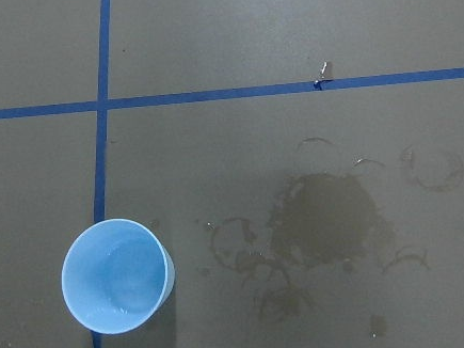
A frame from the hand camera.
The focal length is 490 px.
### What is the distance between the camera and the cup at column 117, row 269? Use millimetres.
419mm.

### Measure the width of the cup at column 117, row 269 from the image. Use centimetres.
9.1cm.

